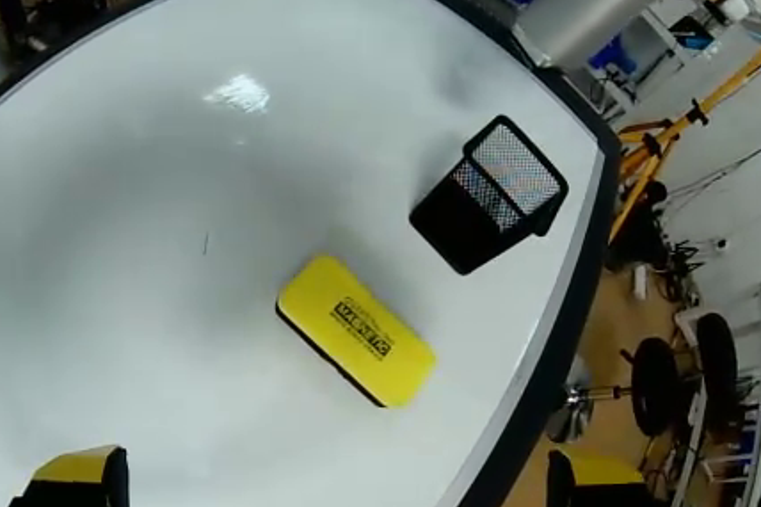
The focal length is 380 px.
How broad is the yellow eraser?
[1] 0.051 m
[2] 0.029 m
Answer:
[1] 0.051 m
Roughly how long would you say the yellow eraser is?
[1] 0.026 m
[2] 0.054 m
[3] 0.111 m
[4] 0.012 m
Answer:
[3] 0.111 m
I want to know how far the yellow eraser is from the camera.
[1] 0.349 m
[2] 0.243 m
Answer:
[2] 0.243 m
